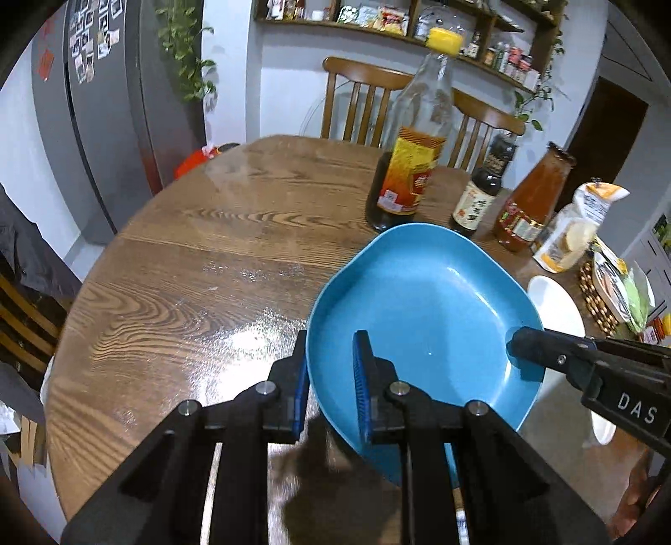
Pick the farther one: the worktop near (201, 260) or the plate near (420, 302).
The worktop.
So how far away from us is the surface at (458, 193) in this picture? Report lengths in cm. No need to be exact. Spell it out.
Forty-one centimetres.
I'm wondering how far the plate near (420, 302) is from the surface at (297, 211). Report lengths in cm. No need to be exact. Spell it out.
Twenty-two centimetres.
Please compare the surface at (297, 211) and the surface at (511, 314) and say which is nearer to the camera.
The surface at (511, 314).
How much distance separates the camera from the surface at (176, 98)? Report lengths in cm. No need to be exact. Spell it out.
Seventy-three centimetres.
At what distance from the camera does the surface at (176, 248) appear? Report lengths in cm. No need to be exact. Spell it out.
Twenty-five centimetres.
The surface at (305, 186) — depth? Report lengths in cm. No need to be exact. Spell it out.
Thirty-five centimetres.
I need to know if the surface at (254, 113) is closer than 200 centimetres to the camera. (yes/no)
Yes.
